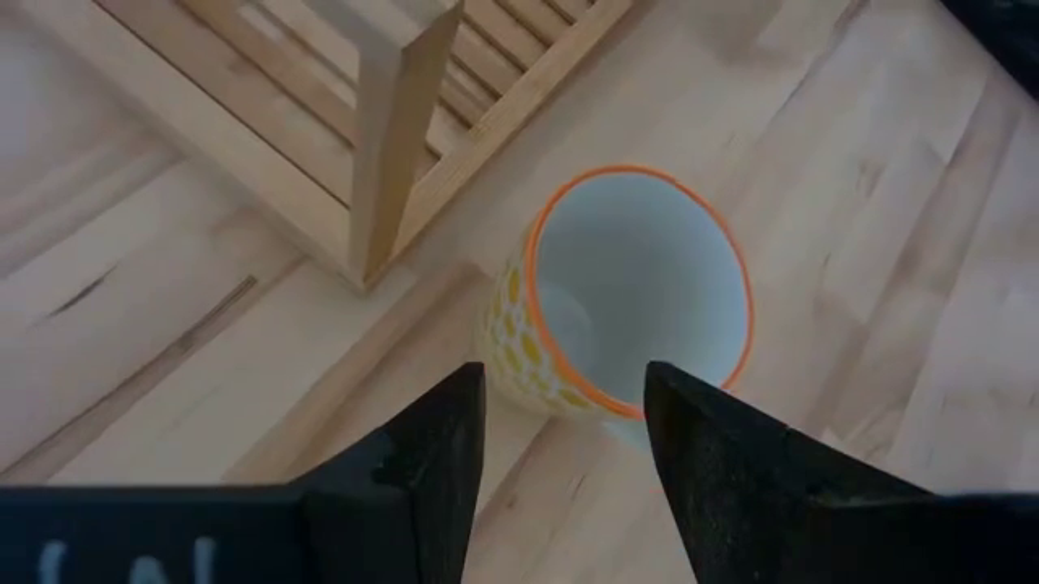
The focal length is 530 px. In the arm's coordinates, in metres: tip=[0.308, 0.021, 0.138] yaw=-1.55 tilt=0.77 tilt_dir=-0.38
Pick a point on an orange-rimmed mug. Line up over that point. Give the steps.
Orange-rimmed mug: at (572, 305)
Going straight down, the gripper lands at: (433, 442)
Error right in the image ≈ 0.056 m
Error up in the image ≈ 0.063 m
Image right, in the arm's axes = (cos(yaw), sin(yaw)) = (cos(-1.55), sin(-1.55)) = (0.021, -1.000)
Image up, in the arm's axes = (-sin(yaw), cos(yaw)) = (1.000, 0.021)
Move = error right * image right + error up * image up = 0.056 * (0.021, -1.000) + 0.063 * (1.000, 0.021) = (0.064, -0.055) m
Target = tip + move = (0.308, 0.021) + (0.064, -0.055) = (0.372, -0.034) m
Length of the move = sqrt(0.064^2 + (-0.055)^2) = 0.084 m
Lined up already (within 0.02 m)? 0.084 >= 0.02, so no
